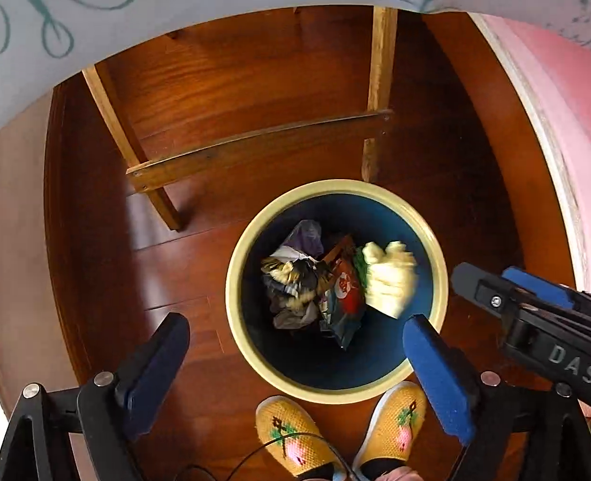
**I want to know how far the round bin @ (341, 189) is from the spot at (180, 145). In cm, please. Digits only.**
40.9

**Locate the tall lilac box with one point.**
no tall lilac box visible

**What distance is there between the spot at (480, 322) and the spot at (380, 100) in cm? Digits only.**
51.7

